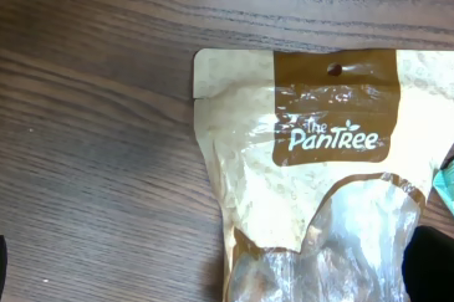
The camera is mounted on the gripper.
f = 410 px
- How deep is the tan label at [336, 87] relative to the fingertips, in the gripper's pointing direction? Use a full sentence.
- Depth-wise, along the approach, the tan label at [336, 87] lies in front of the fingers by 127mm.
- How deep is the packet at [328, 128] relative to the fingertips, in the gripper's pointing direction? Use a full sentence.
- Depth-wise, along the approach, the packet at [328, 128] lies in front of the fingers by 119mm.
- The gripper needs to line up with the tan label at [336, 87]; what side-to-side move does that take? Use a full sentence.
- To line the gripper up with the tan label at [336, 87], it needs to move 78mm right.
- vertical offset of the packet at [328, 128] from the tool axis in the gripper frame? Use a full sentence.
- The up/down move of the end effector in its own frame that lines it up with the packet at [328, 128] is 35mm down.
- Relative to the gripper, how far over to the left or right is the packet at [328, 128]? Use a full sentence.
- The off-center distance of the packet at [328, 128] from the gripper centerline is 75mm right.
